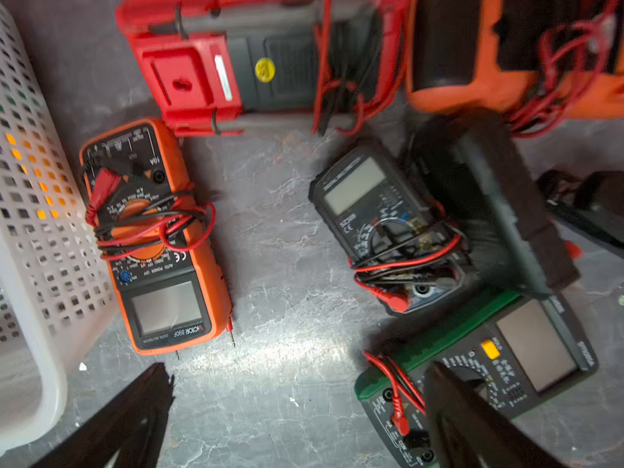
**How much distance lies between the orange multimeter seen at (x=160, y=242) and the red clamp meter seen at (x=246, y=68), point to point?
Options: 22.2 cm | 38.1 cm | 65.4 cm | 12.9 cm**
12.9 cm

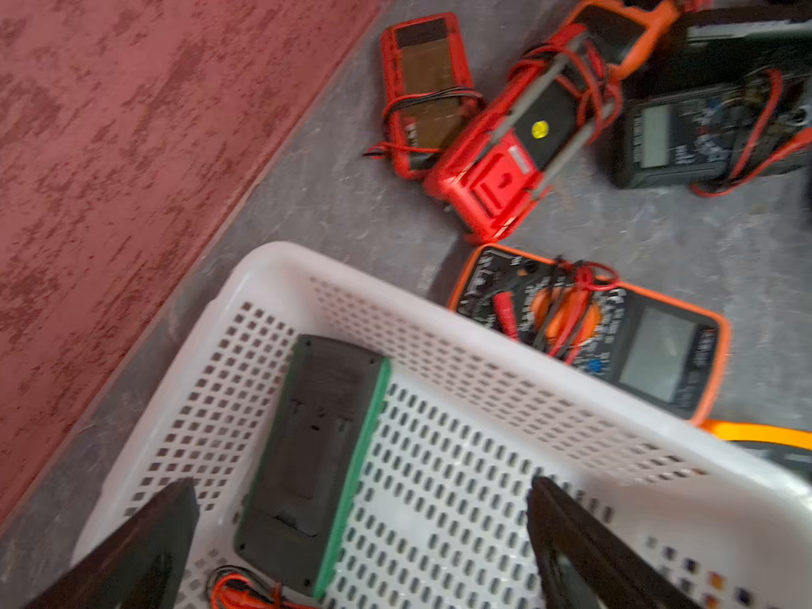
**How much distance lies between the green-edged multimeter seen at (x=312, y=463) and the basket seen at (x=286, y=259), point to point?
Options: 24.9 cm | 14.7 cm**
14.7 cm

